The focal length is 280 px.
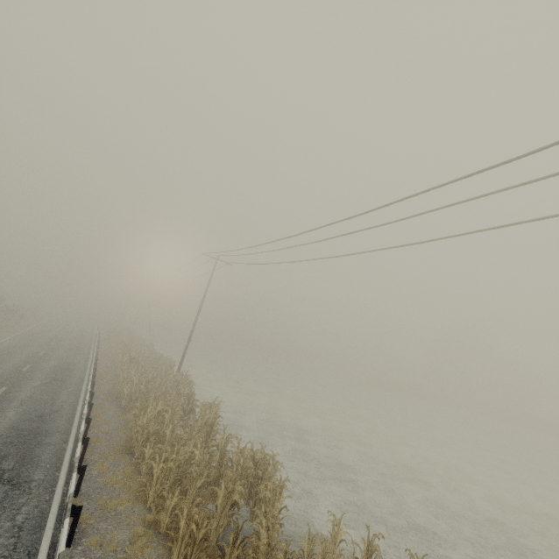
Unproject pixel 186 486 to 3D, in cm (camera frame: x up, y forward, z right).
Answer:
(-736, 989, -330)

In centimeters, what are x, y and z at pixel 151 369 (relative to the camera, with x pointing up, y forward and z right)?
(-766, 2367, -1084)

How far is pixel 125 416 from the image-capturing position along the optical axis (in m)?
15.5

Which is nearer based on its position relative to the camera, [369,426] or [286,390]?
[369,426]

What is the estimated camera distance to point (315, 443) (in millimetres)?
18699

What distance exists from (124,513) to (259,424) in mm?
12414

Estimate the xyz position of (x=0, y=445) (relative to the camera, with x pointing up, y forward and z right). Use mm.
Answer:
(-5986, 10038, -10005)

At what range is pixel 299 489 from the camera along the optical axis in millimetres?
12603

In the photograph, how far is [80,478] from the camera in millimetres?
8701

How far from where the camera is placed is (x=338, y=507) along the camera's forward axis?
38.9ft

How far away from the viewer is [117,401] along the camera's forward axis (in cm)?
1757

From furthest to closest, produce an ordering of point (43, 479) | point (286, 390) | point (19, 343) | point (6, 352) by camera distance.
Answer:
point (286, 390) > point (19, 343) > point (6, 352) > point (43, 479)

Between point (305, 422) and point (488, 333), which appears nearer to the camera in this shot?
point (305, 422)

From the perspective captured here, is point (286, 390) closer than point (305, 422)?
No

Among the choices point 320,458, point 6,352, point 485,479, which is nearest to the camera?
point 320,458

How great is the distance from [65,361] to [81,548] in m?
20.9

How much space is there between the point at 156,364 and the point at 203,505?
18576 millimetres

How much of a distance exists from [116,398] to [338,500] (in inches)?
571

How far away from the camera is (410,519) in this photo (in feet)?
40.1

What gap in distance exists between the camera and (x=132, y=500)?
9.06 metres

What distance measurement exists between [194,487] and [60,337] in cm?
3322
